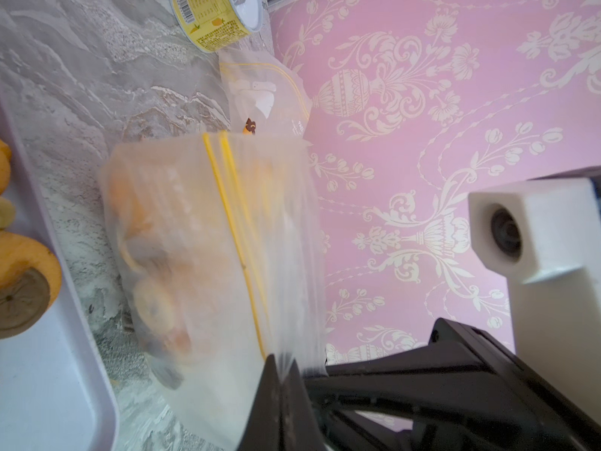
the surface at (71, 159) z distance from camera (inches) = 6
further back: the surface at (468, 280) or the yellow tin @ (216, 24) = surface at (468, 280)
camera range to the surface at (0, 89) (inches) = 4
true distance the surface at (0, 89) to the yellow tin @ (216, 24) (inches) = 7
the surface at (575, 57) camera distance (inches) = 16
